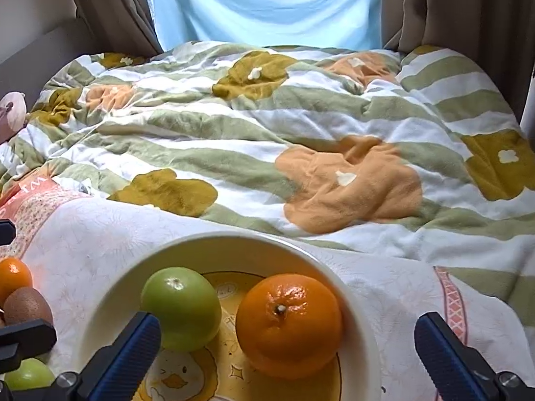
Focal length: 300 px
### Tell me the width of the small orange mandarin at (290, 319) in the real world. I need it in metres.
About 0.057 m.

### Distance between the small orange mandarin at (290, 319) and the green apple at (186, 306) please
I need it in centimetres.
Around 5.9 cm.

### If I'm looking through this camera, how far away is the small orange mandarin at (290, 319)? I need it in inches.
5.7 in from the camera.

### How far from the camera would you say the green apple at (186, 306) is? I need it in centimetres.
It's about 15.8 cm away.

